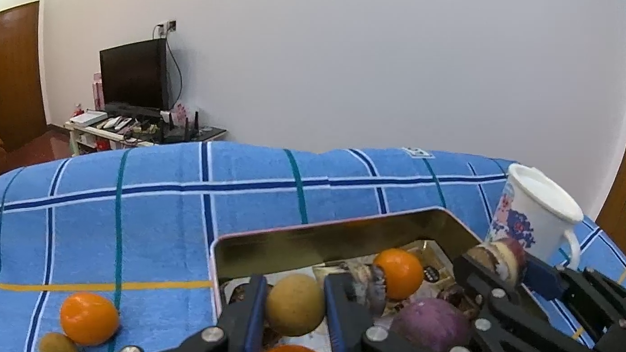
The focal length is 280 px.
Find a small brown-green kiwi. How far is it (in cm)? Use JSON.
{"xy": [296, 302], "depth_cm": 10.2}
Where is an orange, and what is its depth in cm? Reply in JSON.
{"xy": [89, 317], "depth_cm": 12.6}
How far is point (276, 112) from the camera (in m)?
1.29
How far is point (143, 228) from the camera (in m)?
0.20
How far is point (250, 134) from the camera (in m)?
1.40
